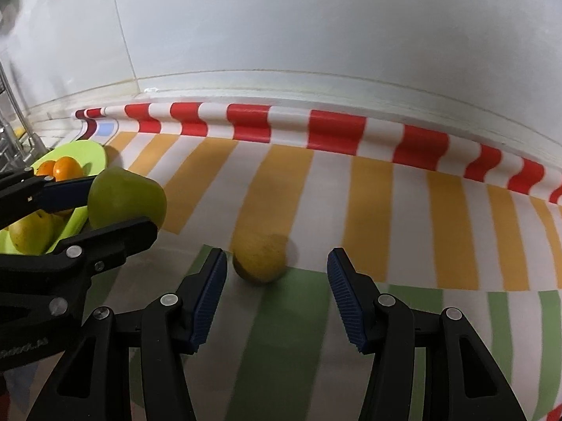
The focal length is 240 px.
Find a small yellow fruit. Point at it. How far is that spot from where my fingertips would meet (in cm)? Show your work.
Where the fingertips would meet: at (278, 255), depth ≈ 12.9 cm
Small yellow fruit: at (258, 255), depth ≈ 11.7 cm
Ahead = object depth − fingertip depth = 11.7 − 12.9 = -1.2 cm
Right of the fingertips ≈ -1.0 cm
Down from the fingertips ≈ -0.3 cm
Distance = √(ahead² + right² + down²) = √((-1.2)² + (-1.0)² + (-0.3)²) = 1.6 cm
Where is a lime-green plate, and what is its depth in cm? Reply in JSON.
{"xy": [90, 154], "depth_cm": 20.6}
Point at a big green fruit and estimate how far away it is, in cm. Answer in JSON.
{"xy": [120, 195], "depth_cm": 10.1}
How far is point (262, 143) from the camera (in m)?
0.21
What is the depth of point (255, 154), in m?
0.20
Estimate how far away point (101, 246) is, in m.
0.08
